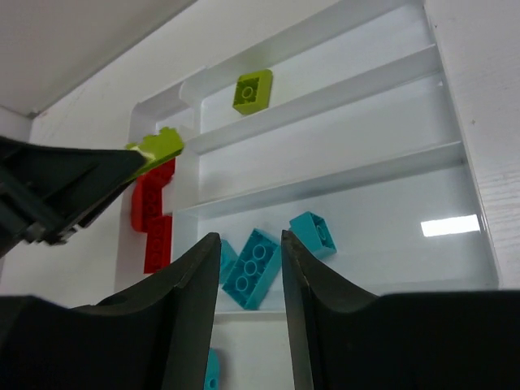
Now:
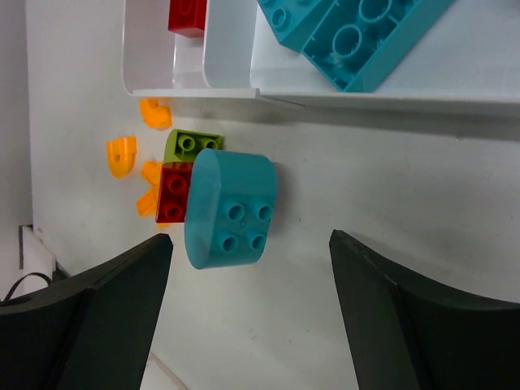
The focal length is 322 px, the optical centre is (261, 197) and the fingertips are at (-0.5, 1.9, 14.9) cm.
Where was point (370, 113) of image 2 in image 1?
[263, 314]
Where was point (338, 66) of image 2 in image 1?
[240, 292]
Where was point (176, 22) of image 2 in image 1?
[149, 269]
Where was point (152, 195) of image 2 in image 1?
out of view
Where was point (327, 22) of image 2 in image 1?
[231, 274]
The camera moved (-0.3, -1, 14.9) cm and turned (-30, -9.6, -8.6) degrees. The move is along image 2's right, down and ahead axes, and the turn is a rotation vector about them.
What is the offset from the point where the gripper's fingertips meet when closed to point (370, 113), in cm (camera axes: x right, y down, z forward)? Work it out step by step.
Match in image 1: (263, 314)
Lens distortion: small
Without the rotation = (263, 314) rotated by (30, 9.6, 8.6) degrees = (313, 144)
Shift in x = 313 − 370 = -57 px
Pixels from centre = 313 − 261 = 52 px
Depth = (focal length × move right − pixels from centre × move ahead) / shift = (322 × (-0.3) − 52 × 14.9) / (-57) = (-96.6 − 774.8) / (-57) = -871.4 / (-57) = 15.3 cm
Right of the camera = (x − centre x) × depth / focal length = (370 − 261) × 15.3 / 322 = 5.2 cm
Down from the camera = (y − centre y) × depth / focal length = (113 − 197) × 15.3 / 322 = -4.0 cm
Offset = (right, down, depth) − fingertips = (5.2, -4.0, 15.3) − (-0.5, 1.9, 14.9) = (5.7, -5.9, 0.4) cm
Between the fingers? no
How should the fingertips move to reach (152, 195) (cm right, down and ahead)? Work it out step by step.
Match in image 1: out of view, so can't triangulate
Estimated depth ≈ 27.5 cm
Right of the camera = (x − centre x) × depth / focal length = (152 − 261) × 27.5 / 322 = -9.3 cm
Down from the camera = (y − centre y) × depth / focal length = (195 − 197) × 27.5 / 322 = -0.2 cm
Offset = (right, down, depth) − fingertips = (-9.3, -0.2, 27.5) − (-0.5, 1.9, 14.9) = (-8.8, -2.1, 12.6) cm
Between the fingers? no
